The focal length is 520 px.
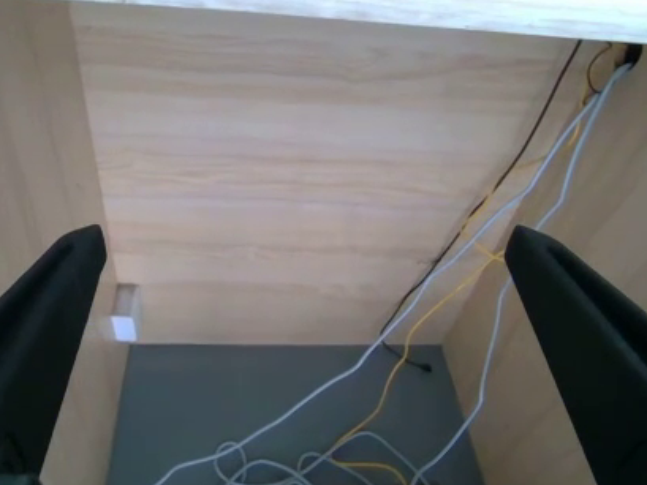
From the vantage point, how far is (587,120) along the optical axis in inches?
33.13

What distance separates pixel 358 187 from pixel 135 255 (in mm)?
425

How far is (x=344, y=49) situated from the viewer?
745 millimetres

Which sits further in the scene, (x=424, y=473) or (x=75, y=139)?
(x=424, y=473)

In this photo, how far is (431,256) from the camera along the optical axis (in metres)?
1.057

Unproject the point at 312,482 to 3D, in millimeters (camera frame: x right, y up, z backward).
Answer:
(-24, -478, -1016)

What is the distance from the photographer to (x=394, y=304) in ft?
3.770

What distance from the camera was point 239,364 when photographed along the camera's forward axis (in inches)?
44.87

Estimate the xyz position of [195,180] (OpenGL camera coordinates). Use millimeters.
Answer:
(-212, 98, -850)

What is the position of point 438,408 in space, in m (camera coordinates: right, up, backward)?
(0.250, -0.370, -1.169)

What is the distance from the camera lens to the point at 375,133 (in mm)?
845

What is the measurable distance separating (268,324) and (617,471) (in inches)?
42.31

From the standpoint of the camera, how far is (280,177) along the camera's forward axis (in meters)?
0.877

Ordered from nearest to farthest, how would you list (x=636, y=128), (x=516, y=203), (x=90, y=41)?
(x=90, y=41) → (x=636, y=128) → (x=516, y=203)

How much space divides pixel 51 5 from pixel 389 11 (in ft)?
1.742

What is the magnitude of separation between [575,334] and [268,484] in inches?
39.85

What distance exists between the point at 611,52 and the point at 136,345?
1.014 meters

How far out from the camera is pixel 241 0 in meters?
0.209

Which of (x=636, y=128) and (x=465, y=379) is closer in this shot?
(x=636, y=128)

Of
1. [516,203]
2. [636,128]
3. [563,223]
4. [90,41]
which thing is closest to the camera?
[90,41]

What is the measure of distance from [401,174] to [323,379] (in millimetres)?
504

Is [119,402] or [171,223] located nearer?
[171,223]

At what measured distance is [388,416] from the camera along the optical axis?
1.134 metres
